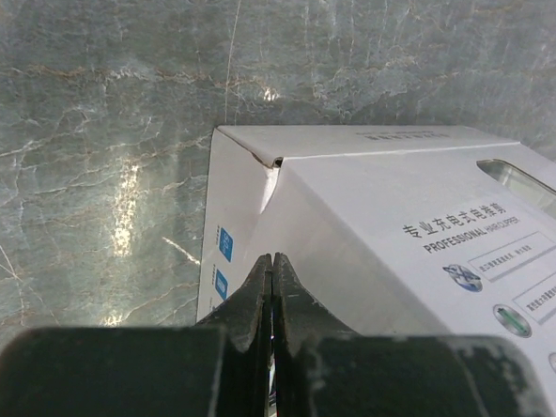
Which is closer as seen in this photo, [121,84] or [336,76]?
[121,84]

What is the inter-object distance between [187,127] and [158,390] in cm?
18.0

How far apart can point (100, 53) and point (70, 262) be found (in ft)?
0.349

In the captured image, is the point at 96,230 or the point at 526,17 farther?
the point at 526,17

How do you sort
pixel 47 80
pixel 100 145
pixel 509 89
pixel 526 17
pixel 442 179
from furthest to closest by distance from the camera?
pixel 509 89 → pixel 526 17 → pixel 442 179 → pixel 100 145 → pixel 47 80

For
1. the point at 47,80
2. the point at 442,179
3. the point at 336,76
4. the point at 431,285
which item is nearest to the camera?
the point at 431,285

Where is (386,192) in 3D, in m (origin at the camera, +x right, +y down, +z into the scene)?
(0.049, -0.007, 0.165)

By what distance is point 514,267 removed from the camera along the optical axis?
0.140m

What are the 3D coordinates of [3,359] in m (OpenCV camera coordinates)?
(-0.025, 0.014, 0.033)

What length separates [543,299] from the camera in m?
0.129

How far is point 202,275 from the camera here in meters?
0.245

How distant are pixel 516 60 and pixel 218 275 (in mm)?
364

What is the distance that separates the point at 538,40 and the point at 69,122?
44.0cm

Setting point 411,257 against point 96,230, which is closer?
point 411,257

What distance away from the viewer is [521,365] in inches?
1.26

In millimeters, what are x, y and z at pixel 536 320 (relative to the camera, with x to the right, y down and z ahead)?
(84, 37, 118)

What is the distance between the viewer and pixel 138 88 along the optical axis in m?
0.174

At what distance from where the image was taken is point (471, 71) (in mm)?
331

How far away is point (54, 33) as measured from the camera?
0.146 m

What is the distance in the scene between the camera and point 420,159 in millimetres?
215

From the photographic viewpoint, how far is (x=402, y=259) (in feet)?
0.407

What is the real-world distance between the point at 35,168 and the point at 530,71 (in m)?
0.466
